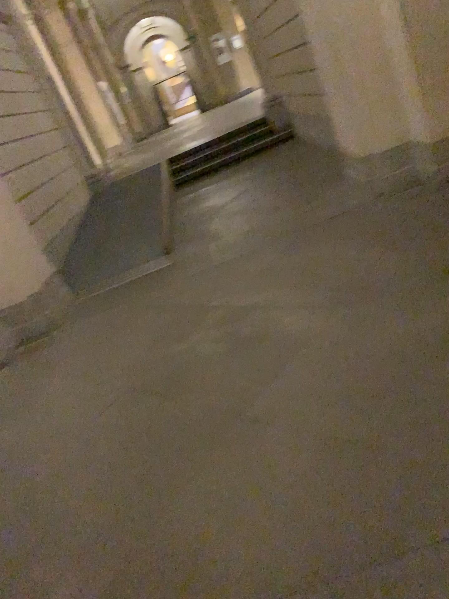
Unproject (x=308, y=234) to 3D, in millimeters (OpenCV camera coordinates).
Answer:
(636, -439, 3691)

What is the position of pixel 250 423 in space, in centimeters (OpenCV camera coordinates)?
(11, 52, 200)

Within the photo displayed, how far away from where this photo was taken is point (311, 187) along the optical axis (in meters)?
4.70

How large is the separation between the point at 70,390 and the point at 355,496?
1.90m

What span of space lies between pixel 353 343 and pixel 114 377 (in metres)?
1.38

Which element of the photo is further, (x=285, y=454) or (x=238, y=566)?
(x=285, y=454)

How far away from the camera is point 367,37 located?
3.29 metres

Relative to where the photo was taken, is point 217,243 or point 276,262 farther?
point 217,243

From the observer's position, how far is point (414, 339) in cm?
207

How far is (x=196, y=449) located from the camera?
1.98m

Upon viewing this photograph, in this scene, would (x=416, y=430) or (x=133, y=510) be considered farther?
(x=133, y=510)

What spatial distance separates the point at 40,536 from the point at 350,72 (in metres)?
3.31

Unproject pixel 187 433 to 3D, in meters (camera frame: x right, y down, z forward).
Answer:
(-0.15, 0.59, 2.09)

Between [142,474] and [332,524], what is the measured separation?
82cm

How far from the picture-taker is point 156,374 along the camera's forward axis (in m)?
2.67

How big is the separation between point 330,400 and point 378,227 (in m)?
1.72

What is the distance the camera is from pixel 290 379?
2.16m

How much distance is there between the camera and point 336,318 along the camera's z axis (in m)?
2.46

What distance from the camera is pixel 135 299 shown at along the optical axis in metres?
3.91

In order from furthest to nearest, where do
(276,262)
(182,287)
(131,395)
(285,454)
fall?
(182,287) → (276,262) → (131,395) → (285,454)

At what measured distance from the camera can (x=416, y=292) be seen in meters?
2.39

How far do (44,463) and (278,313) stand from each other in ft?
4.59

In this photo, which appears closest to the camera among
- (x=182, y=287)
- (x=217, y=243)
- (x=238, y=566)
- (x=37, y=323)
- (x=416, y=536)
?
(x=416, y=536)
